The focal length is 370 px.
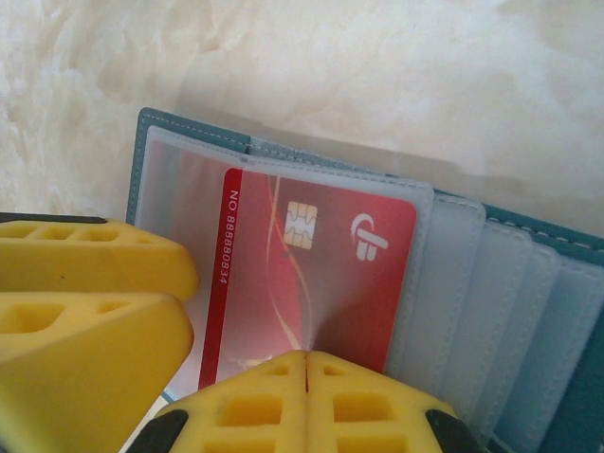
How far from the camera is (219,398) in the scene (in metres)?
0.068

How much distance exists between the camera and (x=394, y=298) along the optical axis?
81mm

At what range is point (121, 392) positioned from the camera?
7.4 centimetres

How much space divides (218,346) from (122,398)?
3.6 centimetres

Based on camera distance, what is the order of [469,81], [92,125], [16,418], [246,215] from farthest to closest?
1. [92,125]
2. [246,215]
3. [469,81]
4. [16,418]

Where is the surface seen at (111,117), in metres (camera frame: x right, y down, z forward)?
(-0.088, -0.050, 0.171)

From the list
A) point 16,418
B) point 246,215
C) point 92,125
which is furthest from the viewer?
point 92,125

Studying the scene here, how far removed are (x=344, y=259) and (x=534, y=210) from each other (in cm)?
4.0

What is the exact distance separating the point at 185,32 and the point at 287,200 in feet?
0.291

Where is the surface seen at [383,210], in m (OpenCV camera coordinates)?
(0.018, -0.003, 0.080)

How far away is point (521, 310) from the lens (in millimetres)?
69

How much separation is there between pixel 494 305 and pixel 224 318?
69 millimetres

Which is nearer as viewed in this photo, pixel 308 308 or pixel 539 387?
pixel 539 387

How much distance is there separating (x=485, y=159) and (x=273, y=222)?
0.051 meters

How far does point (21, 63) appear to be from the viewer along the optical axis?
0.778 feet

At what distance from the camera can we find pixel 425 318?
0.257 ft

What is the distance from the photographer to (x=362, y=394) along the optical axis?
70 mm

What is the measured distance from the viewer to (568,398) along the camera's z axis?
66 mm

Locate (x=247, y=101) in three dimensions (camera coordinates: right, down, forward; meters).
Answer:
(-0.018, -0.040, 0.119)

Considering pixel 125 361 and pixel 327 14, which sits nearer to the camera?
pixel 125 361

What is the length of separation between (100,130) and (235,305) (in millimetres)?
127

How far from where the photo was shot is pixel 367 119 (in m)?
0.094

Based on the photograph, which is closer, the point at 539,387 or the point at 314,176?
the point at 539,387
